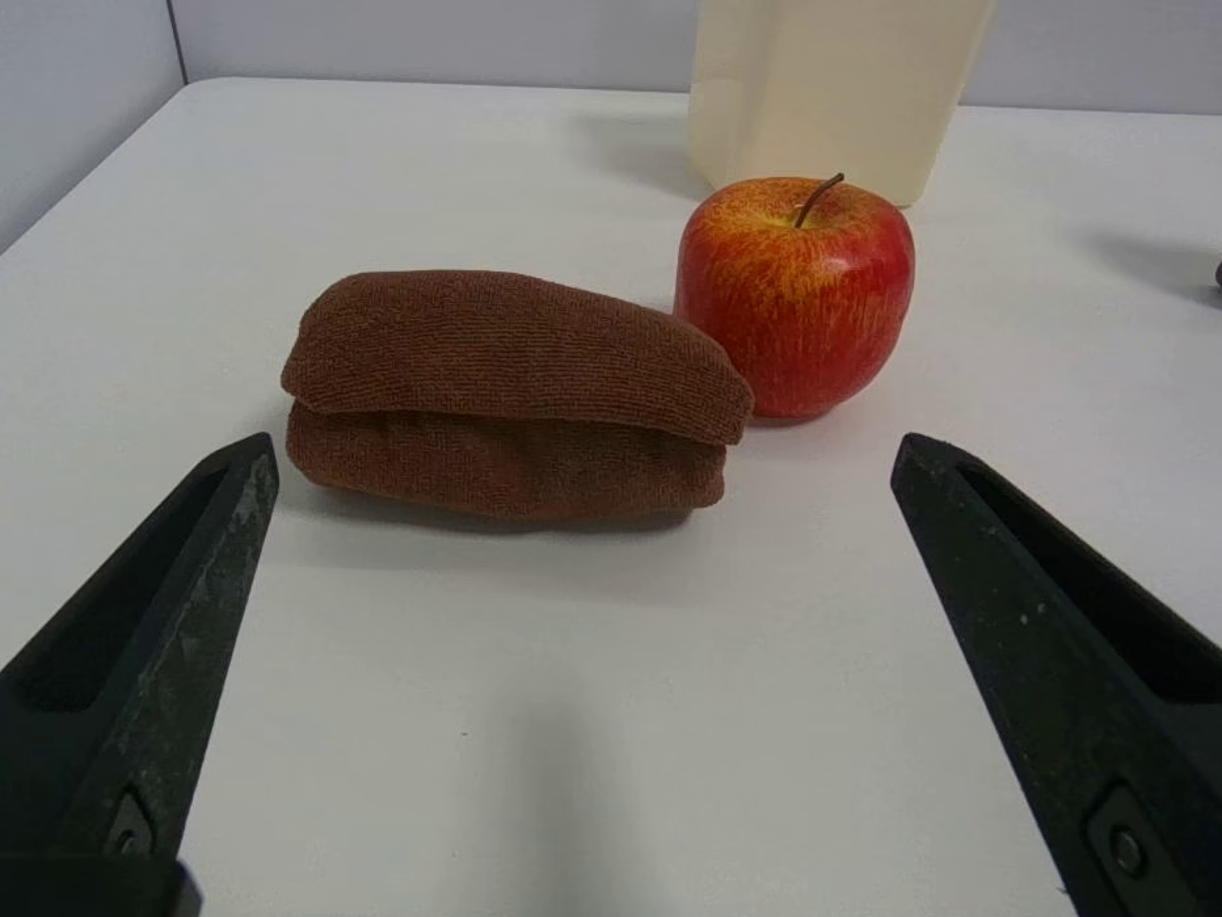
Operator: To push the brown pouch near [512, 398] toward the apple near [792, 290], should I put my hand on the right or left side of the brown pouch near [512, 398], as seen from the camera?
Robot: left
Operator: If the photo were cut along a vertical line running between the brown pouch near [512, 398] and the apple near [792, 290], which piece would hold the brown pouch near [512, 398], the right or left one?
Robot: left
